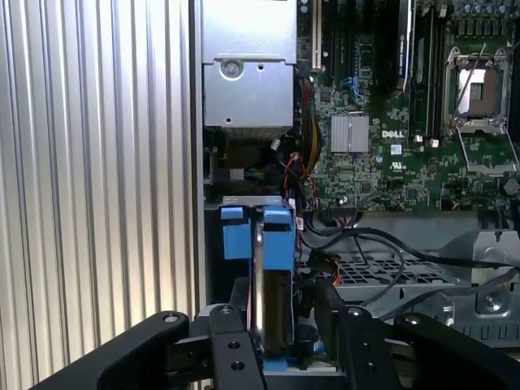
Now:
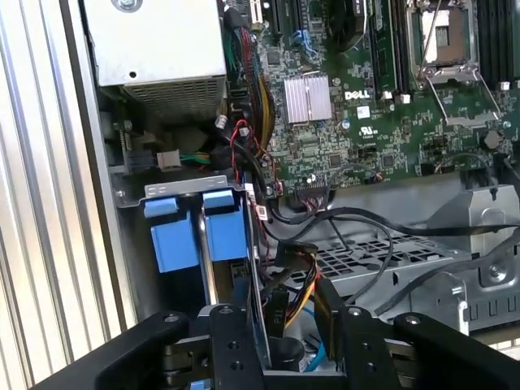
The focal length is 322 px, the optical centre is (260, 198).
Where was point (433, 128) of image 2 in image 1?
[457, 170]
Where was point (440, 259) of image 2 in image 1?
[443, 284]
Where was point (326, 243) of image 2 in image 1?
[348, 255]
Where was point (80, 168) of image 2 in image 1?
[157, 166]
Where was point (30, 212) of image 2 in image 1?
[115, 196]
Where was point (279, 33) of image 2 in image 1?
[333, 77]
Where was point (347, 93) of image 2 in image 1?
[384, 132]
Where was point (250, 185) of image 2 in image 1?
[293, 200]
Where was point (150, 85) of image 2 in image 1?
[238, 127]
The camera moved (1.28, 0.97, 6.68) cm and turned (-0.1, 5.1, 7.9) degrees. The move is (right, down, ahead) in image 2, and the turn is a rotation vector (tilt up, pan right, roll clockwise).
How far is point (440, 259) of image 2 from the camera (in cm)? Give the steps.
Match in image 1: (443, 284)
Lens distortion: small
With the camera's turn undone = (443, 284) rotated by (0.1, -5.1, -7.9) degrees = (416, 257)
Shift in x = 416 - 440 = -24 px
Pixels from centre = 416 - 260 = 156 px
Depth = (focal length · move right - pixels from centre · move ahead) / shift = (322 · 1.28 - 156 · 6.68) / (-24) = (412.16 - 1042.08) / (-24) = -629.92 / (-24) = 26.2 cm
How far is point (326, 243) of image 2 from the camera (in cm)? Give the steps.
Match in image 1: (348, 255)
Lens distortion: small
With the camera's turn undone = (348, 255) rotated by (0.1, -5.1, -7.9) degrees = (325, 243)
Shift in x = 325 - 326 = -1 px, too small to triangulate
Depth ≈ 34.6 cm
